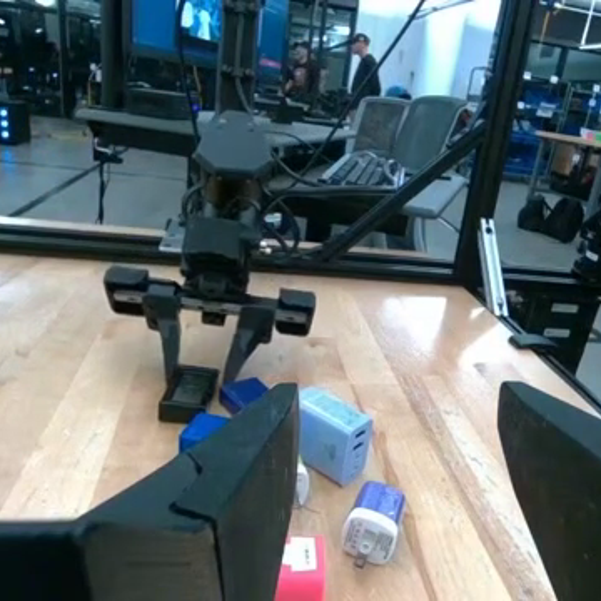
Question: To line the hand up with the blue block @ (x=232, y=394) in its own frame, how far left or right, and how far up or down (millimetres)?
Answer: 99 millimetres left, then 151 millimetres down

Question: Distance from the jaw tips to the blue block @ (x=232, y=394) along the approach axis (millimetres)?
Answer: 272 millimetres

